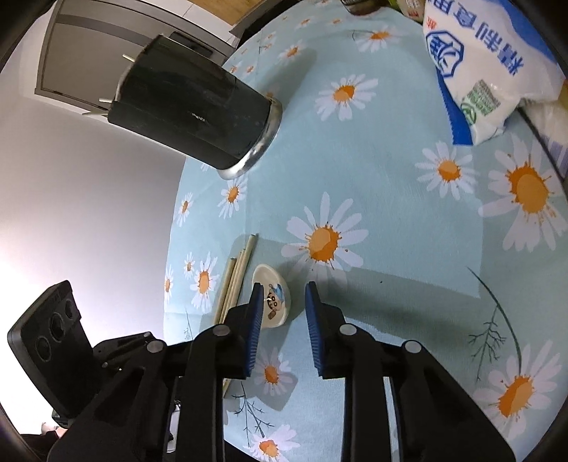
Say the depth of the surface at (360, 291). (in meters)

Maybe 0.114 m.

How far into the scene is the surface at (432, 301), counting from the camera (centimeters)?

That's 8.5 cm.

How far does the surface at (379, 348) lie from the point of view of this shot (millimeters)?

Roughly 66 mm from the viewpoint.

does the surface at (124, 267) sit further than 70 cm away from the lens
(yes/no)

yes

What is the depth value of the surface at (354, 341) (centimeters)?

Approximately 7.1 cm.

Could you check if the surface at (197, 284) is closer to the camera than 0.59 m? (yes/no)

yes

